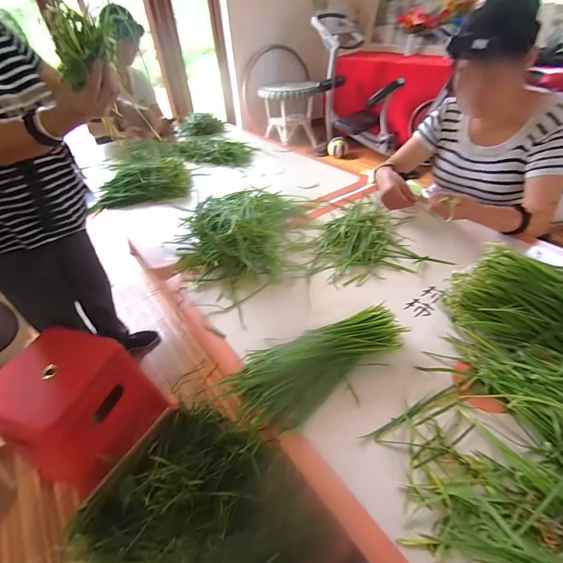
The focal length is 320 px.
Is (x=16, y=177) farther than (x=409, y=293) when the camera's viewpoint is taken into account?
Yes

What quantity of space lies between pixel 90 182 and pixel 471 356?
195.4 centimetres

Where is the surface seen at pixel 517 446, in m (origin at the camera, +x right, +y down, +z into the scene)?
(0.314, 0.219, 0.419)

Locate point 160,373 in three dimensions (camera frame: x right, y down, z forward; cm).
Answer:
(-53.4, 40.5, 138.6)

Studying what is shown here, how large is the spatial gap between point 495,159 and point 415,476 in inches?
35.04

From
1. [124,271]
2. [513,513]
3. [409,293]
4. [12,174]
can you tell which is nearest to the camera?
[513,513]

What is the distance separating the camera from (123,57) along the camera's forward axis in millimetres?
1540

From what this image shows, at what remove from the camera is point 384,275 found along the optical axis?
2.309 feet

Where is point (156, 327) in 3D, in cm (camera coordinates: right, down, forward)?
(-62.9, 23.1, 158.4)

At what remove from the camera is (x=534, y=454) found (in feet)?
1.39

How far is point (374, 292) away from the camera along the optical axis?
0.68 meters

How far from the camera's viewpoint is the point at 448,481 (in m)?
0.40

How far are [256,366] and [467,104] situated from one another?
0.90 m

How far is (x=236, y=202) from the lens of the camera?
804 mm

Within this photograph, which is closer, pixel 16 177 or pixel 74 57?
pixel 74 57

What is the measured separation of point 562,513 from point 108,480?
901mm

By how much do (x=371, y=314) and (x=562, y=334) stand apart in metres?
0.30

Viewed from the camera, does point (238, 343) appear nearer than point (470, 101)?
Yes

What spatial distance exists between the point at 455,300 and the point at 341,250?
0.27 m

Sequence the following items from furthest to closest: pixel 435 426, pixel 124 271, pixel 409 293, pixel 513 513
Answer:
pixel 124 271
pixel 409 293
pixel 435 426
pixel 513 513

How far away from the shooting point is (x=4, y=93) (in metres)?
0.72

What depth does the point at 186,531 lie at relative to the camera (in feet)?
2.42

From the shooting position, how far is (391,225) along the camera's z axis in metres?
0.87
